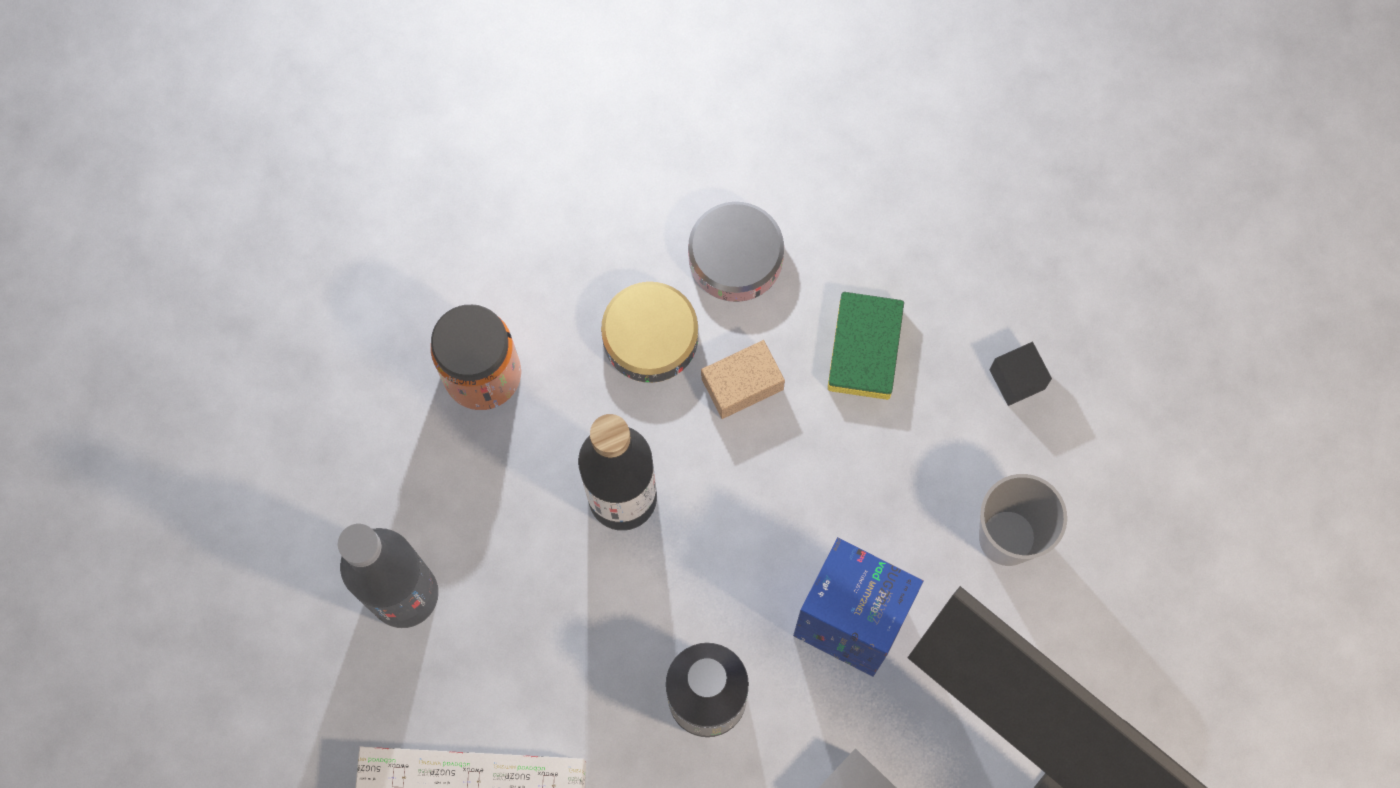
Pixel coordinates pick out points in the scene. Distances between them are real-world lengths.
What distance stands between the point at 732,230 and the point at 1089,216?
325 millimetres

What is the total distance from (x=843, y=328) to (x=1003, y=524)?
0.219 metres

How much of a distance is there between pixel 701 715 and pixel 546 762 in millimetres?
148

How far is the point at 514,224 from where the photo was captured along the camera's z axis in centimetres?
180.0

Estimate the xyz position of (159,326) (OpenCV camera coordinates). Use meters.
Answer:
(-0.482, -0.060, 1.777)

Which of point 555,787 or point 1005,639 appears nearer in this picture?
point 1005,639

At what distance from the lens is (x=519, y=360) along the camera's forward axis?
1.752m

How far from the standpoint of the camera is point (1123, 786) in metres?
1.423

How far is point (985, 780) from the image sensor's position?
65.74 inches

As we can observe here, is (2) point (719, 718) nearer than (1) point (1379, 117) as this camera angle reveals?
Yes

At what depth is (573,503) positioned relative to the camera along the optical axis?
1733mm

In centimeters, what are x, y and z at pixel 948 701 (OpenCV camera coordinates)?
(21.0, 26.0, 168.7)

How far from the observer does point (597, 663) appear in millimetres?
1697

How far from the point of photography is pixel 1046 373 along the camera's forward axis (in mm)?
1723

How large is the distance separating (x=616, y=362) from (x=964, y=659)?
442 mm

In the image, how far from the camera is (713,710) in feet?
5.171

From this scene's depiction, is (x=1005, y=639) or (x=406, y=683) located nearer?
(x=1005, y=639)
